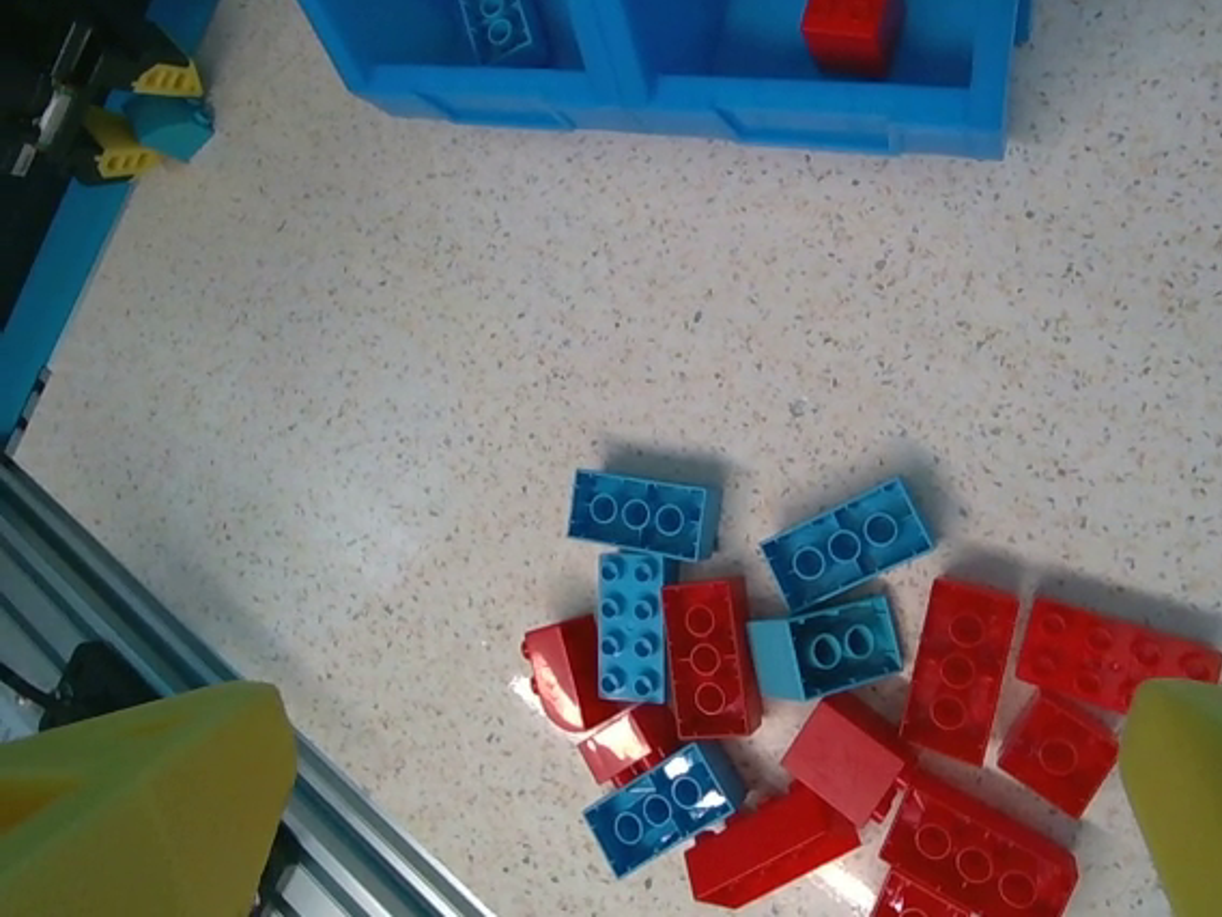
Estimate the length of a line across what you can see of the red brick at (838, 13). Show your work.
True span ≈ 3.8 cm
Edges: (805, 10), (897, 20)
Apparent span = √((897 - 805)² + (20 - 10)²) = 93 px
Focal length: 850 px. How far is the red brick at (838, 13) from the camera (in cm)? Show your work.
Distance from the camera = focal length · true span / apparent span = 850 · 3.8 / 93 = 34.7 cm
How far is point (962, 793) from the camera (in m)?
0.327
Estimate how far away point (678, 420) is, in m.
0.390
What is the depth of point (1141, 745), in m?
0.090
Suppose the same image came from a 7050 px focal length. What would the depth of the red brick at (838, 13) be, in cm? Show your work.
Distance from the camera = focal length · true span / apparent span = 7050 · 3.8 / 93 = 288.1 cm
